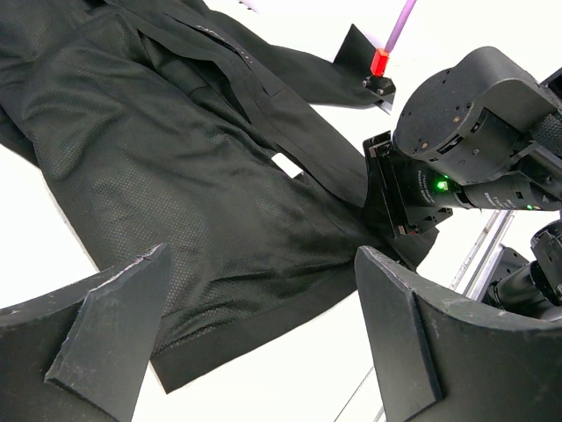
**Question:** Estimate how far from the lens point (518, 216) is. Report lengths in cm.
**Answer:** 55.0 cm

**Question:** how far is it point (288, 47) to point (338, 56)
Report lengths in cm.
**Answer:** 10.6 cm

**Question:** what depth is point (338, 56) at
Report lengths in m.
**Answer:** 0.678 m

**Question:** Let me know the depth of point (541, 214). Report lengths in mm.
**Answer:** 574 mm

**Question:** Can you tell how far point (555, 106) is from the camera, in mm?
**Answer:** 189 mm

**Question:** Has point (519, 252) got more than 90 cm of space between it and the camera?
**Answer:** no

